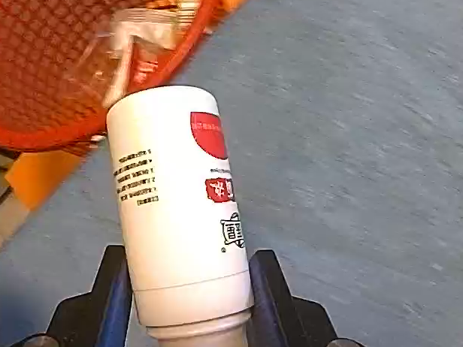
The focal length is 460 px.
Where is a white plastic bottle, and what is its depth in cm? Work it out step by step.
Location: (179, 217)
Endpoints: (132, 285), (248, 264)
Size in the image = sqrt((248 - 132)^2 + (285 - 264)^2) = 118 px
Actual size ≈ 2.8 cm
Distance from the camera = focal length * actual size / size in the image = 460 * 2.8 / 118 = 10.9 cm
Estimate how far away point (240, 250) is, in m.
0.108
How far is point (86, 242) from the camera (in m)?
0.222
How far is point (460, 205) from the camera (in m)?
0.167
